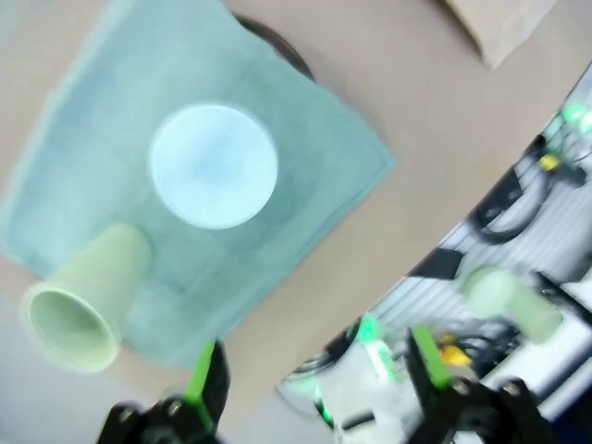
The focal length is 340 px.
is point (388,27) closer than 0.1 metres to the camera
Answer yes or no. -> no
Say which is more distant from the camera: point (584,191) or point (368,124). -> Between point (584,191) and point (368,124), the object deeper in the scene is point (584,191).
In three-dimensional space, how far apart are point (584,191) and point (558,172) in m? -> Point (584,191) and point (558,172) are 0.188 metres apart.
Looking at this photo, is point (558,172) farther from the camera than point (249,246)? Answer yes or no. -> yes
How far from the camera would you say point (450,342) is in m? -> The depth of point (450,342) is 0.644 metres.
